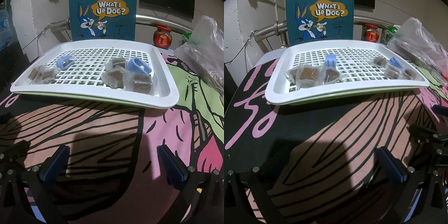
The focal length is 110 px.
depth order the spot at pixel (x=360, y=200) vs the spot at pixel (x=400, y=122) - farther = spot at pixel (x=400, y=122)
true distance the white perforated tray at (x=278, y=89) to the spot at pixel (x=340, y=117) (mm) = 100
the spot at pixel (x=409, y=93) z distance from camera (mm) = 182
the spot at pixel (x=340, y=117) distance to camera (mm) = 140
point-to-point distance the spot at pixel (x=360, y=200)–the spot at pixel (x=409, y=93) (mm) = 211
estimated 3D distance, the spot at pixel (x=400, y=122) to the spot at pixel (x=252, y=96) (mm) = 276
